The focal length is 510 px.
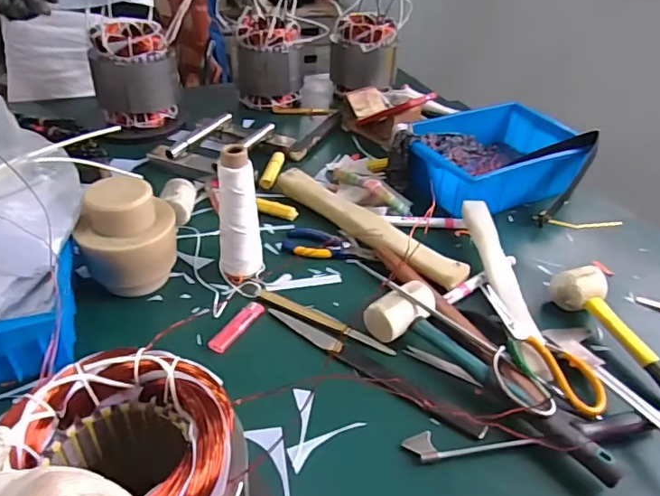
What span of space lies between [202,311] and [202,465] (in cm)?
34.6

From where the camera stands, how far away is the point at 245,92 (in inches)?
43.89

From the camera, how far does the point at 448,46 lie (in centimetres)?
200.4

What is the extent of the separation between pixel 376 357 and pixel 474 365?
0.106 metres

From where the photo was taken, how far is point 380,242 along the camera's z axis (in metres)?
0.711

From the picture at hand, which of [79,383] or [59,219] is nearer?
[79,383]

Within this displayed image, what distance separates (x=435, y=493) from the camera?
17.86 inches

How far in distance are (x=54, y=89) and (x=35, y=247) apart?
0.788m

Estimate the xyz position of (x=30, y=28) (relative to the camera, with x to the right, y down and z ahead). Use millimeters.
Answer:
(-640, -469, 1110)

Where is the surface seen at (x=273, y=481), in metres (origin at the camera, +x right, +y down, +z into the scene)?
(-0.050, 0.205, 0.449)

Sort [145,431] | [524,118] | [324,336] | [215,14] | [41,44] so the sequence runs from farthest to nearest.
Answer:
[215,14] → [41,44] → [524,118] → [324,336] → [145,431]

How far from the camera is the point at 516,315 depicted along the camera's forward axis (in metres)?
0.598

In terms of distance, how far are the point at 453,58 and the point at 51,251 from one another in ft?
6.034

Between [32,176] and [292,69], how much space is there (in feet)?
2.114

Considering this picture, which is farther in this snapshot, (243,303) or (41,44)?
(41,44)

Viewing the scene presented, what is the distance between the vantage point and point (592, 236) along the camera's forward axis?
31.47 inches

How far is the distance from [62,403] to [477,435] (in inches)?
14.34

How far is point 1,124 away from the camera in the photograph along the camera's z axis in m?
0.606

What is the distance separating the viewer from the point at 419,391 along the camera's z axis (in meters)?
0.532

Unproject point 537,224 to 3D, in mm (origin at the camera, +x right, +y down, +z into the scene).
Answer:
(327, -37, 808)

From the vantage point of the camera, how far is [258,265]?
0.673 meters

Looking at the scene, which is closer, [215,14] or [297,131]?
[297,131]

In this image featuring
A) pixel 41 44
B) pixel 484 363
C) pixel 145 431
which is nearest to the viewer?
pixel 145 431
